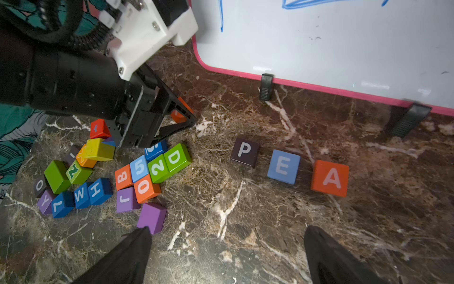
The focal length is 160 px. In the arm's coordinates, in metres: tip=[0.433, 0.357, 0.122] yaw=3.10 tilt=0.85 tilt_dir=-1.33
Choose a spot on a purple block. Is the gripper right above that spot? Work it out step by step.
Purple block: pixel (153, 212)
Where the gripper would land: (251, 222)
Error right in the image ≈ -0.127 m
Error up in the image ≈ 0.009 m
Image right, in the arm's axes = (cos(yaw), sin(yaw)) = (cos(3.10), sin(3.10)) = (-0.999, 0.042)
Image up, in the arm's axes = (-sin(yaw), cos(yaw)) = (-0.042, -0.999)
Move = error right × image right + error up × image up = -0.127 × (-0.999, 0.042) + 0.009 × (-0.042, -0.999) = (0.126, -0.014) m
Target = tip + move = (0.433, 0.357) + (0.126, -0.014) = (0.559, 0.343) m
Distance to move = √(0.126² + (-0.014)²) = 0.127 m
Lined up (within 0.02 m)? 0.127 ≥ 0.02, so no
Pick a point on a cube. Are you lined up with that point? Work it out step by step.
Cube: pixel (59, 181)
Where the gripper would land: (251, 222)
Error right in the image ≈ -0.337 m
Error up in the image ≈ 0.053 m
Image right, in the arm's axes = (cos(yaw), sin(yaw)) = (cos(3.10), sin(3.10)) = (-0.999, 0.042)
Image up, in the arm's axes = (-sin(yaw), cos(yaw)) = (-0.042, -0.999)
Move = error right × image right + error up × image up = -0.337 × (-0.999, 0.042) + 0.053 × (-0.042, -0.999) = (0.334, -0.067) m
Target = tip + move = (0.433, 0.357) + (0.334, -0.067) = (0.767, 0.290) m
Distance to move = √(0.334² + (-0.067)²) = 0.341 m
Lined up (within 0.02 m)? 0.341 ≥ 0.02, so no
